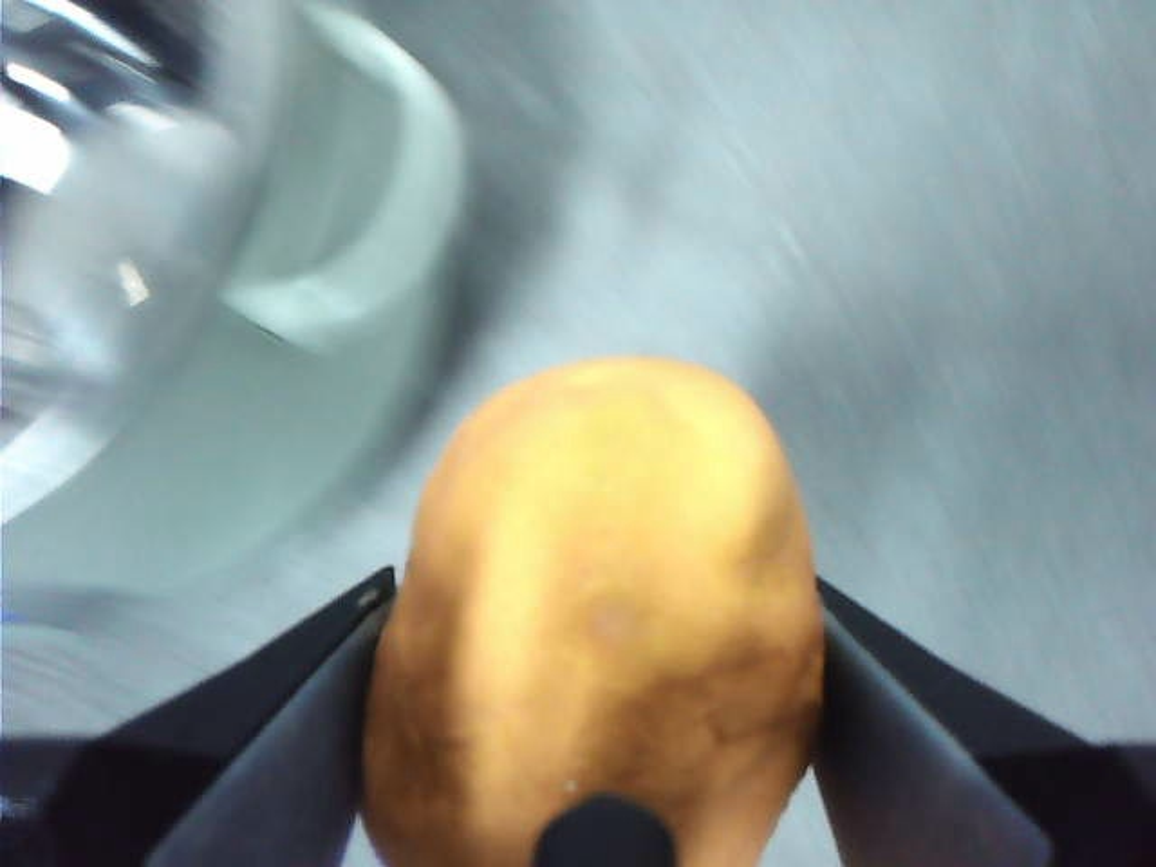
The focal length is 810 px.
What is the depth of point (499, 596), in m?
0.086
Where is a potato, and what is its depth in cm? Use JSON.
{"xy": [596, 598], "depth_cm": 8.5}
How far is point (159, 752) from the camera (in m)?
0.069
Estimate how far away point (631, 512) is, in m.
0.089
